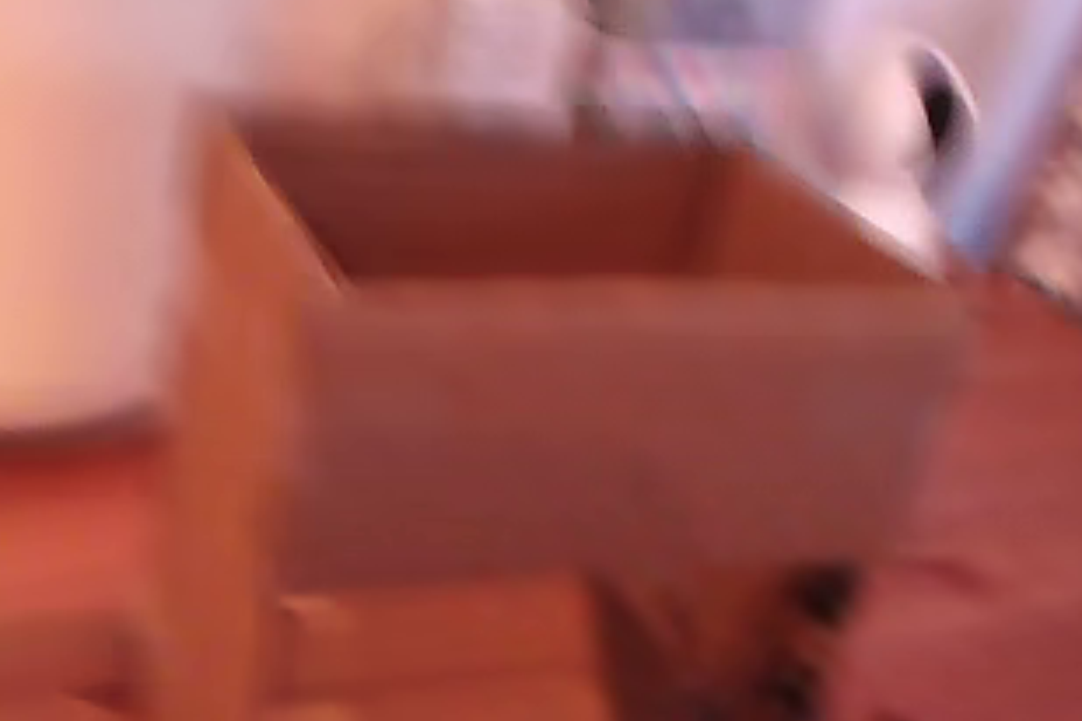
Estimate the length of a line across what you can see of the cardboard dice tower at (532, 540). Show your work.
Physical span: about 16.4 cm
Edge pixels: (168, 493), (856, 583)
Apparent span = sqrt((856 - 168)^2 + (583 - 493)^2) = 694 px
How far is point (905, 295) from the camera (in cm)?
33.2
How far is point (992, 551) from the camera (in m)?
0.587
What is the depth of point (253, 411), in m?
0.310
